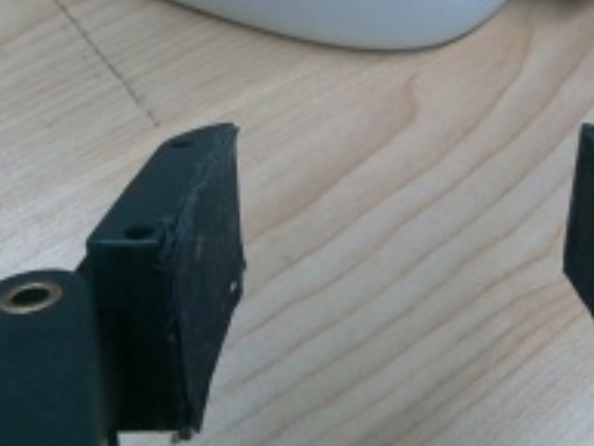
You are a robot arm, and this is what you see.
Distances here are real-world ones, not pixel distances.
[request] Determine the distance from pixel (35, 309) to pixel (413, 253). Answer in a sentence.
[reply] In the real scene, pixel (35, 309) and pixel (413, 253) are separated by 116 mm, point to point.
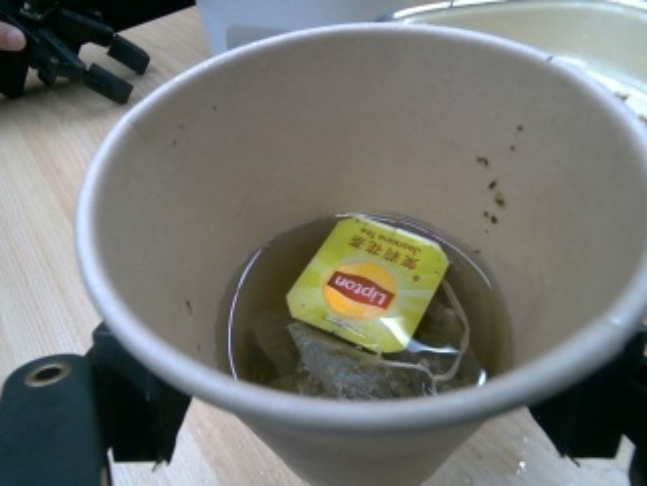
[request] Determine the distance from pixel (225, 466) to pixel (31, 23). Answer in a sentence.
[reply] In the real scene, pixel (225, 466) and pixel (31, 23) are separated by 405 mm, point to point.
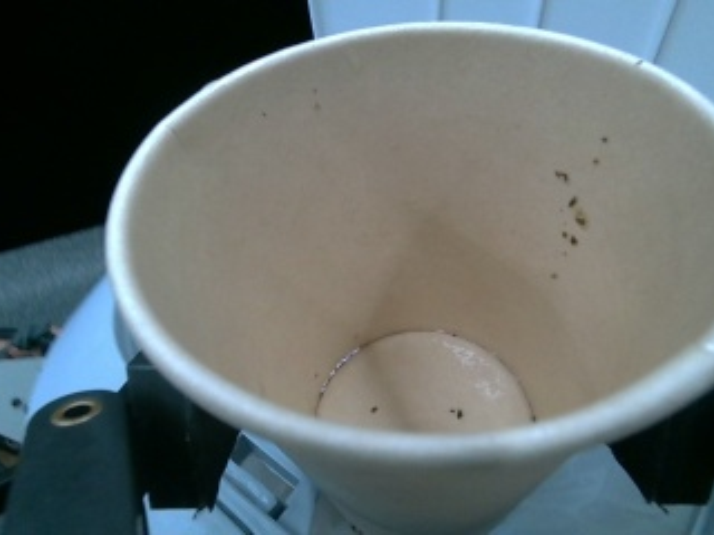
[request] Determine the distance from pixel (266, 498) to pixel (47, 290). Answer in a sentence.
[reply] In the real scene, pixel (266, 498) and pixel (47, 290) are separated by 1526 mm, point to point.
